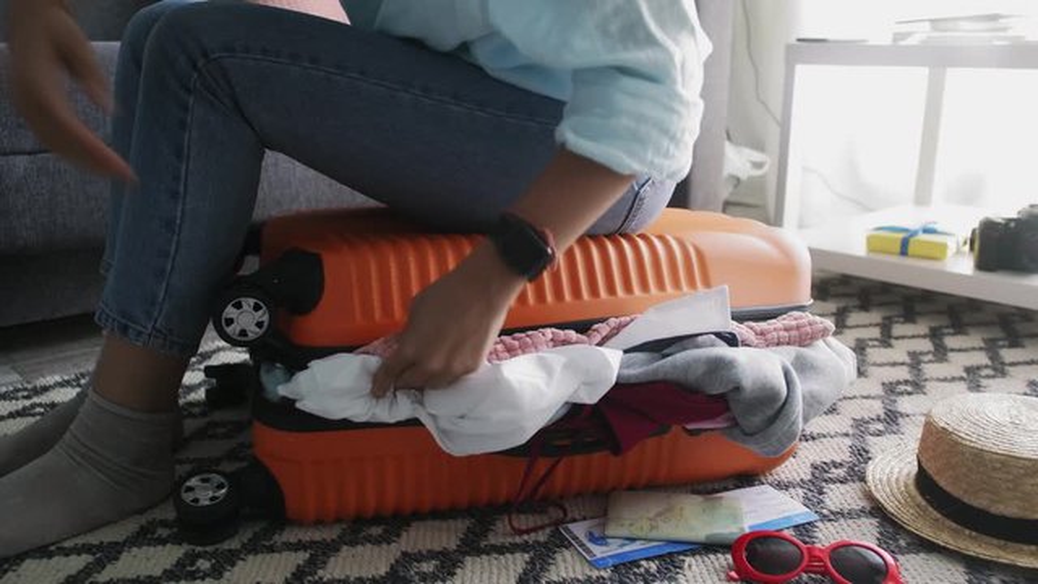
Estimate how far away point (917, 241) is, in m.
1.408
